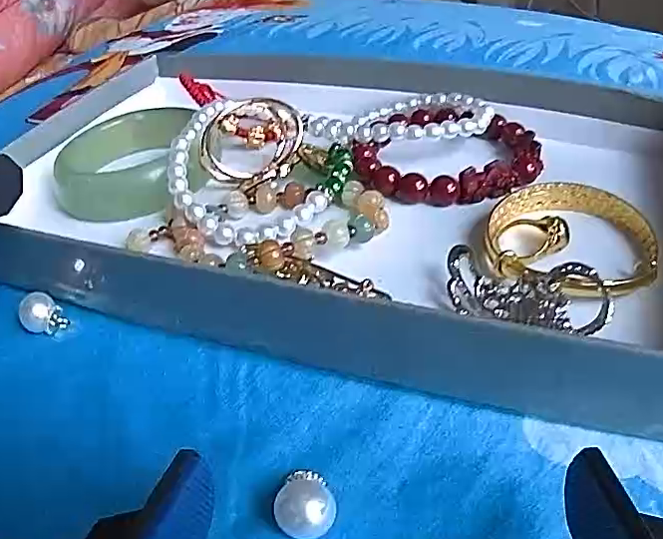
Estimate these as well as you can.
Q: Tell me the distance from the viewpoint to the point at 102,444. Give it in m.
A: The depth is 0.156 meters.
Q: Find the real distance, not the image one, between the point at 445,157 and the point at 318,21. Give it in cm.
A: Straight line: 28.4 centimeters.
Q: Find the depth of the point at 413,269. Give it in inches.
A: The depth is 7.9 inches.
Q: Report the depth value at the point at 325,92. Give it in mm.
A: About 306 millimeters.
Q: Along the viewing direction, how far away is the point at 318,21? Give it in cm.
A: I'd say 48.9 centimeters.
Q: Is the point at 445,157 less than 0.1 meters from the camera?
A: No
